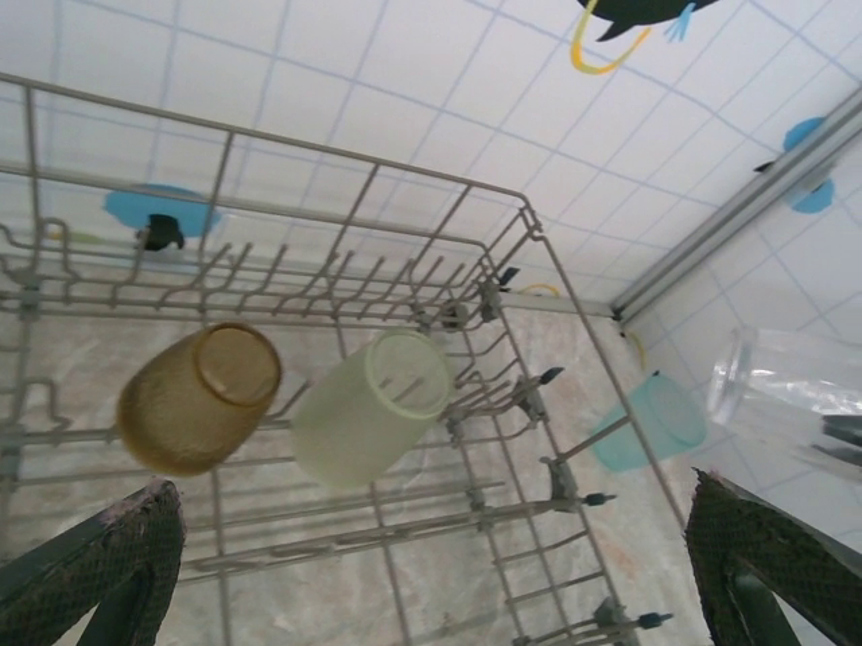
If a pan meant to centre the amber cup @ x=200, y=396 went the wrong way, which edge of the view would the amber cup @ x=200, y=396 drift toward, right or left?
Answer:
Left.
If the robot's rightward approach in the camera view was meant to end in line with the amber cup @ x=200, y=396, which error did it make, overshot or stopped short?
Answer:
Overshot.
